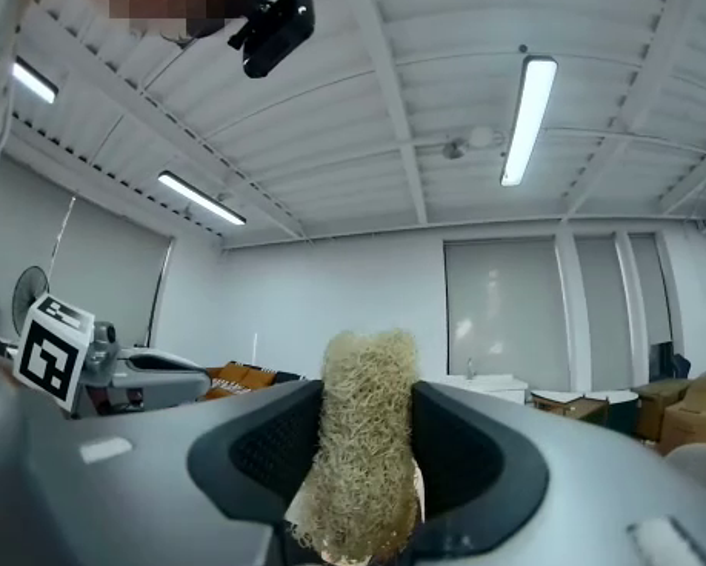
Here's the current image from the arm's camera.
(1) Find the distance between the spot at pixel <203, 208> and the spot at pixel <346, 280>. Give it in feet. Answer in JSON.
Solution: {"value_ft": 8.1}
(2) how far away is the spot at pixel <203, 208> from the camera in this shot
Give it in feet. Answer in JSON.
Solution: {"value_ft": 10.3}
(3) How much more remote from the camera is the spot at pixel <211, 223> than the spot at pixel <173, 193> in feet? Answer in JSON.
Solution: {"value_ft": 3.2}
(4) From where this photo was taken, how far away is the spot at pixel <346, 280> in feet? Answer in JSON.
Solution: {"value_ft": 10.6}
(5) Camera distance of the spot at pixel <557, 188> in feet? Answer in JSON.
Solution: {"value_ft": 6.4}
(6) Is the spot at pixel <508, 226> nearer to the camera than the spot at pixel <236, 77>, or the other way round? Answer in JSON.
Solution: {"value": "spot at pixel <236, 77>"}
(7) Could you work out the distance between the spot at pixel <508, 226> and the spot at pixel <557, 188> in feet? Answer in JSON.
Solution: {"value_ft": 2.5}
